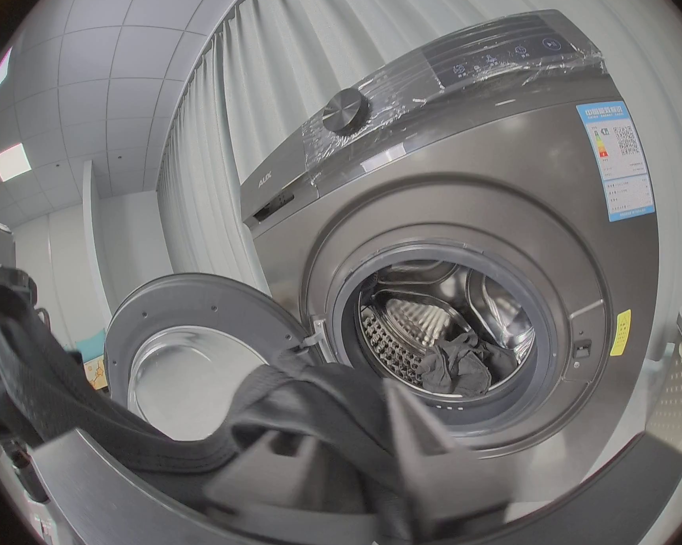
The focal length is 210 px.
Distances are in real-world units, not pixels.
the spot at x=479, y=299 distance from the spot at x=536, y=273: 12 inches
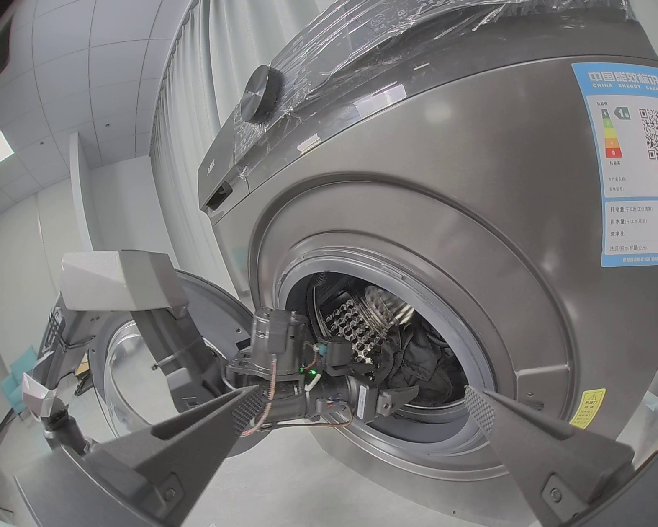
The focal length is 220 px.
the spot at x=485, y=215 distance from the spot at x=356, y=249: 4 inches
